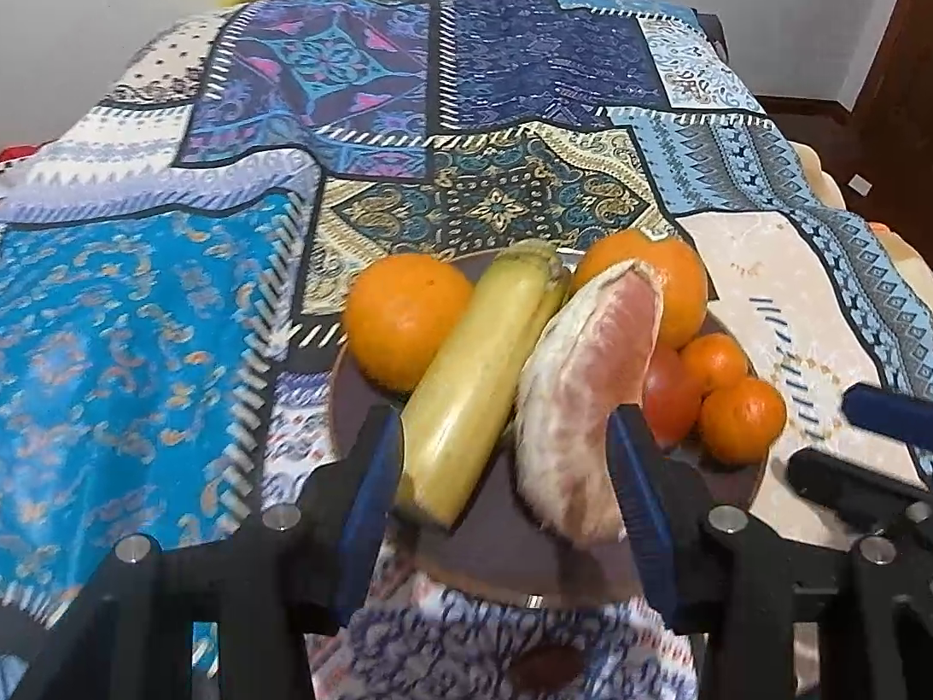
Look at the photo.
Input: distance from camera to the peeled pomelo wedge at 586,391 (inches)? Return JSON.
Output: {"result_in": 6.7}
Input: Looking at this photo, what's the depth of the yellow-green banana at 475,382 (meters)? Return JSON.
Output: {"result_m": 0.175}
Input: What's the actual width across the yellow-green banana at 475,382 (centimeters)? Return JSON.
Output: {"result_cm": 3.1}
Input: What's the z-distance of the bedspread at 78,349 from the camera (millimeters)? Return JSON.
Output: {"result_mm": 190}
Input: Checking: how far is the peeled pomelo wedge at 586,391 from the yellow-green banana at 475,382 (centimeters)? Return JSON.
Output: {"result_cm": 3.7}
